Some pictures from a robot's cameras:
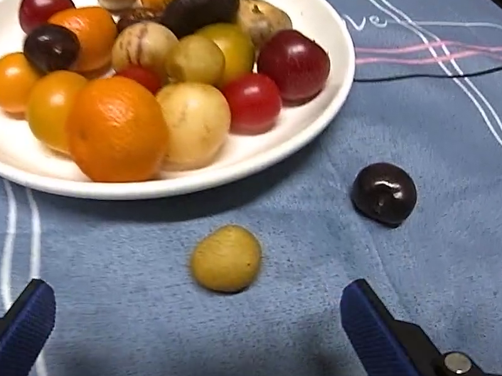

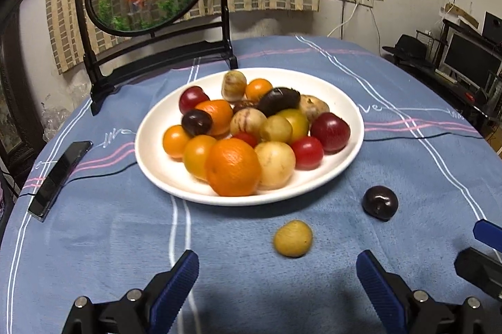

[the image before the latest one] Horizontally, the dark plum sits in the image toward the right.
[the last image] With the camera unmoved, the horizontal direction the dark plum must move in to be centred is left.
